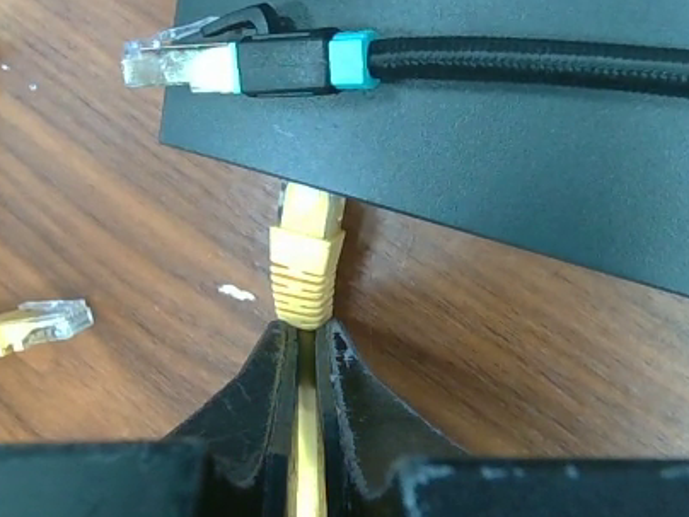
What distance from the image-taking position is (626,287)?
0.13 metres

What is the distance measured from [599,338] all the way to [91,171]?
123 millimetres

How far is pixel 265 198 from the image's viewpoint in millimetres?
150

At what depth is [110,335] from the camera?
174mm

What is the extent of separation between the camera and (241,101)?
0.12 m

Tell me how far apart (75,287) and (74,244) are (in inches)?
0.46

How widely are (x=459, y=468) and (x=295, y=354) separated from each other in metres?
0.09

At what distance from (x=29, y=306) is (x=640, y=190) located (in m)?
0.15

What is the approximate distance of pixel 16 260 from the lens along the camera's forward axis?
7.04 inches

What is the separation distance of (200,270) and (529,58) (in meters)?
0.09

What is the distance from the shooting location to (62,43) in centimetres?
15.8

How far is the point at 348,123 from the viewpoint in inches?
4.64

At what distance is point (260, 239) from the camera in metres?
0.15

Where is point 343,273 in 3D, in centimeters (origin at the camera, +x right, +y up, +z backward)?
(0.0, -0.3, -14.8)

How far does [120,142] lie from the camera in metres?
0.16

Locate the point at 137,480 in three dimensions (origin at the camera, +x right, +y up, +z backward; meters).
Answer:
(-0.010, -0.011, -0.033)

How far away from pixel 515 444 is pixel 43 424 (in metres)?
0.13

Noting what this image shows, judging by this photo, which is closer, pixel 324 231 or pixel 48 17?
pixel 324 231

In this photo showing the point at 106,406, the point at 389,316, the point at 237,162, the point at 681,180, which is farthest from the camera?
the point at 106,406

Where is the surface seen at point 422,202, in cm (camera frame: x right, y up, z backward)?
(1.3, 1.0, -11.9)

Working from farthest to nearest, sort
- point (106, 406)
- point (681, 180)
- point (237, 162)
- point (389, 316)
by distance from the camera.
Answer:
point (106, 406) → point (389, 316) → point (237, 162) → point (681, 180)

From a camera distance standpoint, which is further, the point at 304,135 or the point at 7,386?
the point at 7,386

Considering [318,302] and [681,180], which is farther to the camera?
[318,302]
